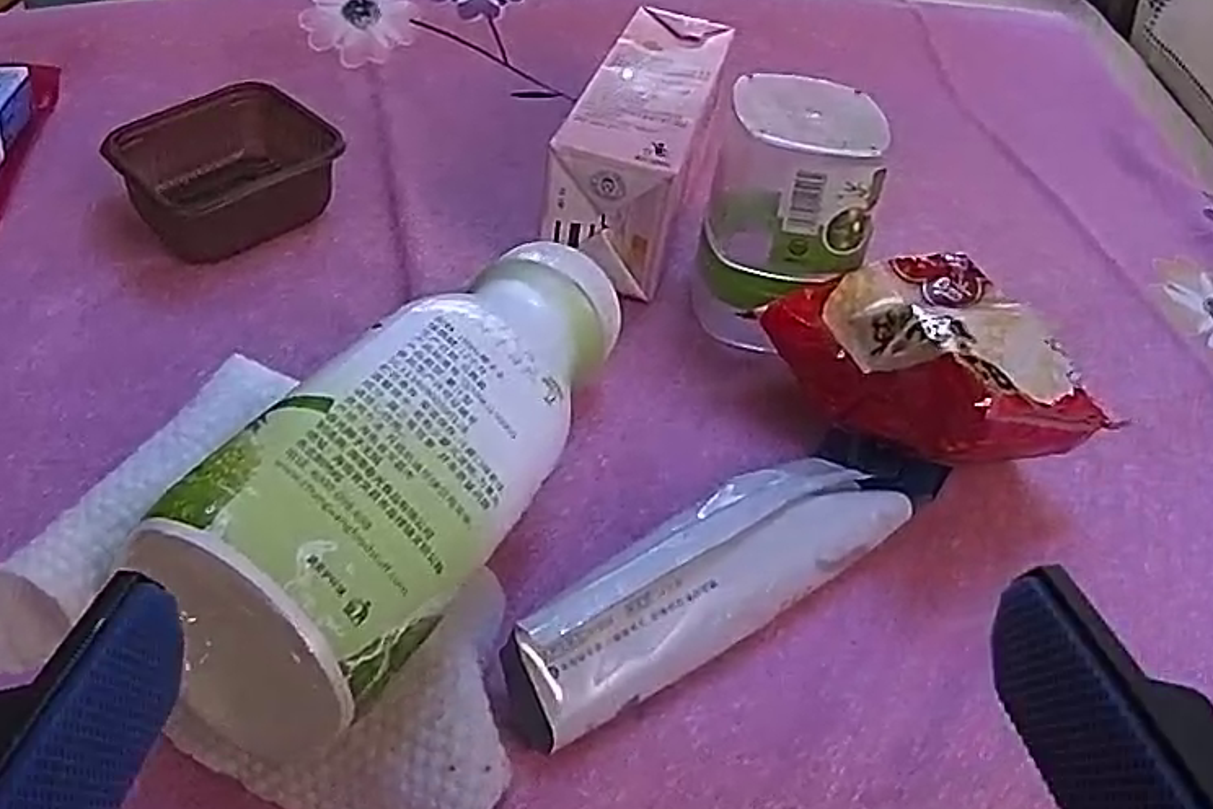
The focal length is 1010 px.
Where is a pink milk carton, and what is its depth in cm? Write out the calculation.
Location: (633, 136)
Endpoints: (563, 122), (693, 167)
Size in pixels = sqrt((693 - 563)^2 + (167 - 122)^2) = 138 px
Real size ≈ 4.2 cm
Depth = focal length * real size / size in pixels = 1010 * 4.2 / 138 = 30.7 cm
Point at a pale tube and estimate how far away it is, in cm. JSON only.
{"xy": [732, 563], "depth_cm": 21.2}
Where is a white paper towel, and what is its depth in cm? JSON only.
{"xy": [416, 777], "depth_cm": 17.4}
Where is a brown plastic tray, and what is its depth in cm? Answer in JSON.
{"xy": [235, 144], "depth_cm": 35.4}
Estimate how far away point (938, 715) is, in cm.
20.8
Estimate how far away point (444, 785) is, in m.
0.17
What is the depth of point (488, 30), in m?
0.44
